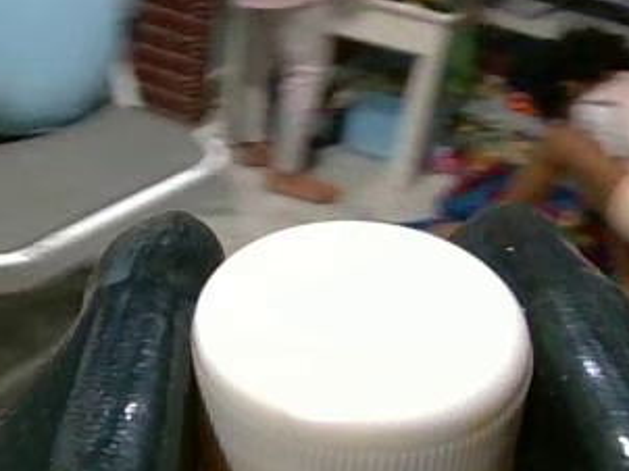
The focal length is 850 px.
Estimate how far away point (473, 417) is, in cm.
6.3
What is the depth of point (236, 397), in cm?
6.3
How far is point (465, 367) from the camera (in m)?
0.064
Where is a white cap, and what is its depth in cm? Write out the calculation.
Location: (361, 353)
Endpoints: (205, 401), (523, 401)
Span in pixels = 523 - 205 = 318 px
Actual span ≈ 2.5 cm
Depth = focal length × actual span / span in pixels = 850 × 2.5 / 318 = 6.7 cm
